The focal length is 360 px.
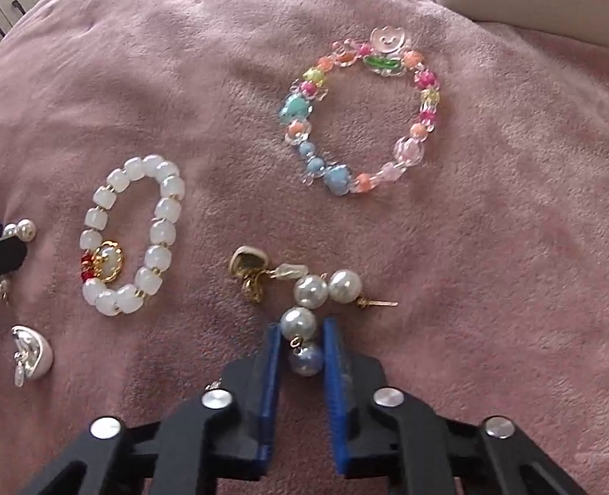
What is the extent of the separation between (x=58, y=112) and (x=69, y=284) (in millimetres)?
116

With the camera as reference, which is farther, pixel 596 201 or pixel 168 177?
pixel 168 177

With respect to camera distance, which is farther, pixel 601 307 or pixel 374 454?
pixel 601 307

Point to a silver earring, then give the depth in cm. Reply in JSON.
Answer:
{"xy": [30, 355], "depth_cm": 12.0}

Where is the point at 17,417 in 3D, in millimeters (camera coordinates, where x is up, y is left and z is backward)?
(-80, 132, -114)

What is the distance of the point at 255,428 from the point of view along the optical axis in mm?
72

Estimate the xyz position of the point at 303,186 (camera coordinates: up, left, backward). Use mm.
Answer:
(23, 0, -135)

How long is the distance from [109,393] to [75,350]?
26mm

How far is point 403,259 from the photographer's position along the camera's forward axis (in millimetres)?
118

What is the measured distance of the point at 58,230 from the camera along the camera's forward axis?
14.5 cm

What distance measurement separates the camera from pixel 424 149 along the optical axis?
13.0 centimetres

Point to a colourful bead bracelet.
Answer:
(360, 119)

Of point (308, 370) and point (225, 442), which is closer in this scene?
point (225, 442)

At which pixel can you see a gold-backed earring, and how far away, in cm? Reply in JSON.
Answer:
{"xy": [248, 275], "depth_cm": 12.4}

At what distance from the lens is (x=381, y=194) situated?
128 mm

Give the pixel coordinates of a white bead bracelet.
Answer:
[136,237]

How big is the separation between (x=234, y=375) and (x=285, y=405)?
0.089ft

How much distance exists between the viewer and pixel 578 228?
0.104 metres

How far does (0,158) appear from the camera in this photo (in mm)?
170

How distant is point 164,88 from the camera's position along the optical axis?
162 millimetres

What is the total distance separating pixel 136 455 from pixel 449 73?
178 mm
